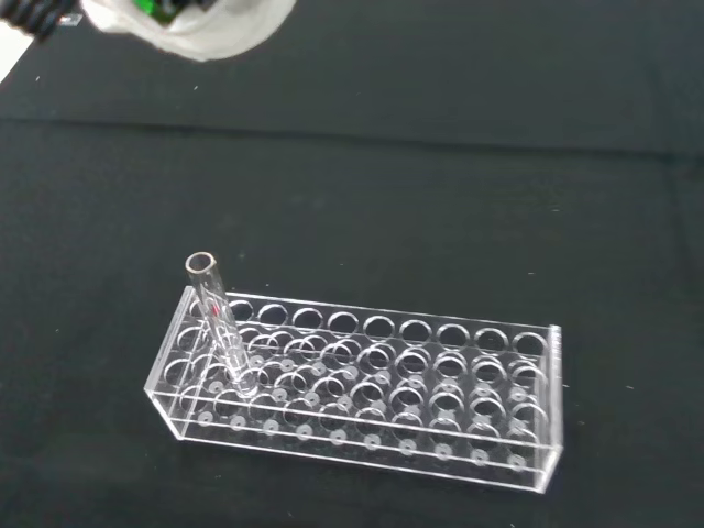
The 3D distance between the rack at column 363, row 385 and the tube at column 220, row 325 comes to 0.123 m.
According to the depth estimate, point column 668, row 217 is 0.570 m from the camera.
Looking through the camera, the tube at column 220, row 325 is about 0.412 m away.
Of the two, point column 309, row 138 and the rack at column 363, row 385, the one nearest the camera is the rack at column 363, row 385.
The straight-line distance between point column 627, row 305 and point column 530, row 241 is 0.091 m.
